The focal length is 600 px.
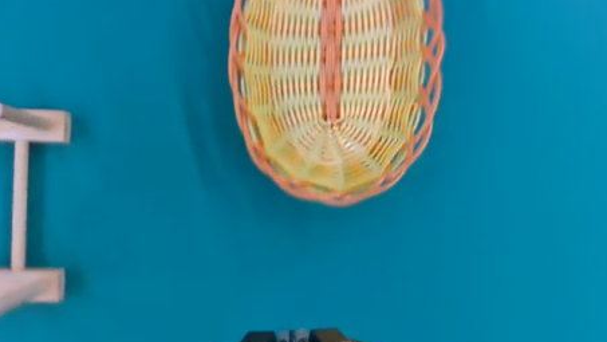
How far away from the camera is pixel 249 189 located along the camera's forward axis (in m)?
0.453

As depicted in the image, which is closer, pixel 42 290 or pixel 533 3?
pixel 42 290

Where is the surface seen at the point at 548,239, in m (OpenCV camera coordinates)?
(0.190, 0.053, 0.471)

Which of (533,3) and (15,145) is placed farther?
(533,3)

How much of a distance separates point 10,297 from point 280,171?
18.6 cm

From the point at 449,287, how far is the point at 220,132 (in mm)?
211

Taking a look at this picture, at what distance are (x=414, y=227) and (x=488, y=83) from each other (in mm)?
125

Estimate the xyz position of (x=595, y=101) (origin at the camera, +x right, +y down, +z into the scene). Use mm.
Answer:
(229, -54, 479)

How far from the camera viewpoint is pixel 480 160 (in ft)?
1.539

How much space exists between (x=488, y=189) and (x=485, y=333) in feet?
0.360

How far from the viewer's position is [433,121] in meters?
0.467

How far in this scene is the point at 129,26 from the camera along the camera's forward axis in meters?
0.449

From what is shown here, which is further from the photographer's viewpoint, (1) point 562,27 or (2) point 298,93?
(1) point 562,27

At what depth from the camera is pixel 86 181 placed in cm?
44.2

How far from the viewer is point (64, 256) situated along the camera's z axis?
439 millimetres

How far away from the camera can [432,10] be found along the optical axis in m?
0.433

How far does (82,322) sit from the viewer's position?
1.436 ft

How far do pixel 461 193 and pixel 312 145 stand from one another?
0.122m

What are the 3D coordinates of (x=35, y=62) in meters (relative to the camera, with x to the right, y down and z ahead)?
(-0.195, -0.079, 0.442)

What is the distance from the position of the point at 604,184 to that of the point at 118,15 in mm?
393

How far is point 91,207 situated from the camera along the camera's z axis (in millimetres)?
442
